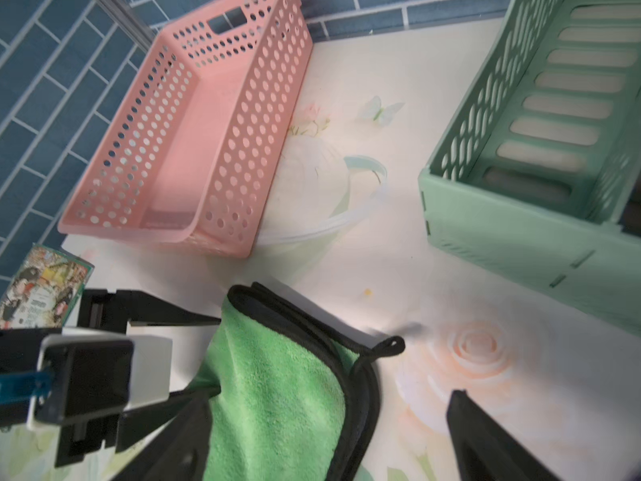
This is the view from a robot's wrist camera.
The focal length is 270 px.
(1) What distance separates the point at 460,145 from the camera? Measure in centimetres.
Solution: 18.4
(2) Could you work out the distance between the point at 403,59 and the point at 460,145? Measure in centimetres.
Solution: 19.4
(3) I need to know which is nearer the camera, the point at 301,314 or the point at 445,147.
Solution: point at 445,147
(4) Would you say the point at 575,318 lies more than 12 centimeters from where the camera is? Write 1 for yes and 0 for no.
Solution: 1
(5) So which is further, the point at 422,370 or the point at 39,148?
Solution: point at 39,148
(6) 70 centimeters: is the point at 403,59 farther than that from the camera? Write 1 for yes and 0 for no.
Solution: 0
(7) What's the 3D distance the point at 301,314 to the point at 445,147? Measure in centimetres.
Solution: 16.4
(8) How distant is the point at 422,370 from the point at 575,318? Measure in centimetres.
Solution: 10.2
